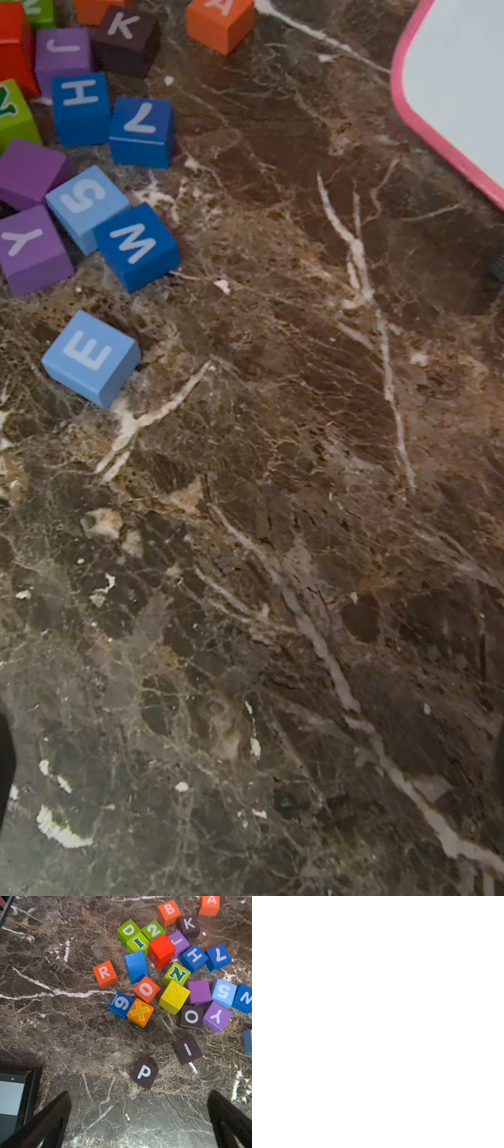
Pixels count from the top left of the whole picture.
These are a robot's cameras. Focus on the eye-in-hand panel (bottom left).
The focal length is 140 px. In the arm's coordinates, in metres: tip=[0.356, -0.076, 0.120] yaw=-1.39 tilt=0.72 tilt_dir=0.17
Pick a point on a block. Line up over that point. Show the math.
Block: at (209, 905)
Where the gripper would land: (137, 1078)
Offset right in the image ≈ 0.118 m
Offset up in the image ≈ 0.252 m
Image right, in the arm's axes = (cos(yaw), sin(yaw)) = (cos(-1.39), sin(-1.39)) = (0.180, -0.984)
Image up, in the arm's axes = (-sin(yaw), cos(yaw)) = (0.984, 0.180)
Move = offset right · image right + offset up · image up = 0.118 · (0.180, -0.984) + 0.252 · (0.984, 0.180) = (0.269, -0.071) m
Goal = tip + move = (0.356, -0.076) + (0.269, -0.071) = (0.625, -0.147) m
Distance to move = √(0.269² + (-0.071)²) = 0.278 m
Lined up before moving (within 0.02 m)? 0.278 ≥ 0.02, so no
